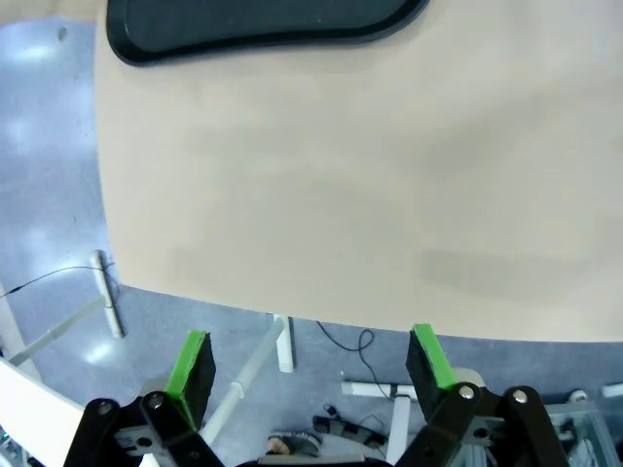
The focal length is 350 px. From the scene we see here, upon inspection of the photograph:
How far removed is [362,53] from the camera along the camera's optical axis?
207 millimetres

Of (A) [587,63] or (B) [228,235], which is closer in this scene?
(A) [587,63]

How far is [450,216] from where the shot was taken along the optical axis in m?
0.23

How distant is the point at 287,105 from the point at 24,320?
298.4 cm

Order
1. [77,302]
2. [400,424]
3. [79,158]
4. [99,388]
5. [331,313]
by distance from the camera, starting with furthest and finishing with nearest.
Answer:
[99,388]
[77,302]
[79,158]
[400,424]
[331,313]

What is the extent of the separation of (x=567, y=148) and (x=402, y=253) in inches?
5.50

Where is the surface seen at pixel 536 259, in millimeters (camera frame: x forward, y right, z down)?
(215, 160, 14)

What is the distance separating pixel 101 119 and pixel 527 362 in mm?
1428

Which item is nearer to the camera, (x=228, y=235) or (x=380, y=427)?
(x=228, y=235)

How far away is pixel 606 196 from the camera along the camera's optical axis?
18.5 centimetres

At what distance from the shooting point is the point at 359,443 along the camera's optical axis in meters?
1.44

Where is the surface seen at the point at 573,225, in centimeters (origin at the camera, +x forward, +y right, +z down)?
(20.0, 18.5, -1.0)

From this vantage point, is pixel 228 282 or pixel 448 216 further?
pixel 228 282

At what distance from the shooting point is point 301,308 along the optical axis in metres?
0.28

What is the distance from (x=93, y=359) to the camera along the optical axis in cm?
185.4

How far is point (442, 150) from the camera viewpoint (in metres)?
0.21

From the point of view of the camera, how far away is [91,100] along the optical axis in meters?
1.26

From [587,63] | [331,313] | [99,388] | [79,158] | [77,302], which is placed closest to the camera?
[587,63]

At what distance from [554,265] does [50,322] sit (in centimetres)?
265.7

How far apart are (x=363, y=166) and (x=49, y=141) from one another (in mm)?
1872

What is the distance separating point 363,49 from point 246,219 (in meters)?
0.15

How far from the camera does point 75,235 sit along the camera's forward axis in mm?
1536

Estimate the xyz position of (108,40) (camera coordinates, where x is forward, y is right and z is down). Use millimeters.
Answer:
(234, -175, -171)
